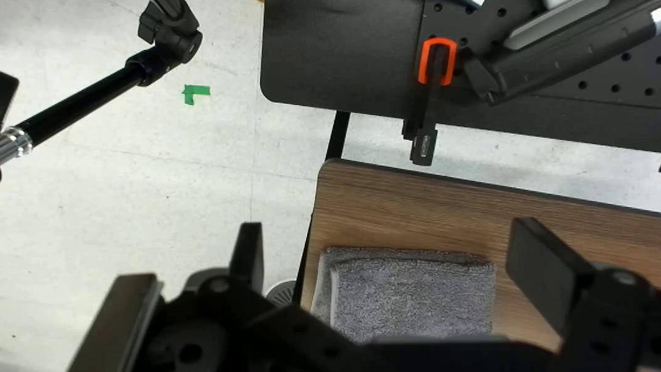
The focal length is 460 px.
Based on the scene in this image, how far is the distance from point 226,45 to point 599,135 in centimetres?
94.0

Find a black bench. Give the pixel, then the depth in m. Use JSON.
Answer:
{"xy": [342, 44], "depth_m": 0.420}

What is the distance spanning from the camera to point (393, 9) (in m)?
0.402

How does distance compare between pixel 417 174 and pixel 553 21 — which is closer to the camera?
pixel 553 21

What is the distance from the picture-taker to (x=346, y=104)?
1.445 ft

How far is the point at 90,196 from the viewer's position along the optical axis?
139.0 centimetres

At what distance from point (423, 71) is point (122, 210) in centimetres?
123.7

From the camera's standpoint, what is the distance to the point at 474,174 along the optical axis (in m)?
1.189

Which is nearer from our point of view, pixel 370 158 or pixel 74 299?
pixel 370 158

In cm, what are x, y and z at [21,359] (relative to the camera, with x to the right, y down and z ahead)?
(-119.7, 67.4, 171.6)

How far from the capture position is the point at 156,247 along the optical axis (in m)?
1.426

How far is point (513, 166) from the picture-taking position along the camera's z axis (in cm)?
116.7

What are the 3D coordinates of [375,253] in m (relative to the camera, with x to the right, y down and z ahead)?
(0.047, 0.072, 0.488)

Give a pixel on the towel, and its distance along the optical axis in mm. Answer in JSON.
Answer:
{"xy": [413, 295], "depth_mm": 474}

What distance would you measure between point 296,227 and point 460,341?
4.016 feet

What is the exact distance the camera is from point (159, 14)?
37.1cm

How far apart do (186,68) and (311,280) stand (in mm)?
868

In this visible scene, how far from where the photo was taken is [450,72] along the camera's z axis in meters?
0.405

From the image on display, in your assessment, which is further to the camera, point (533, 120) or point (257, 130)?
point (257, 130)
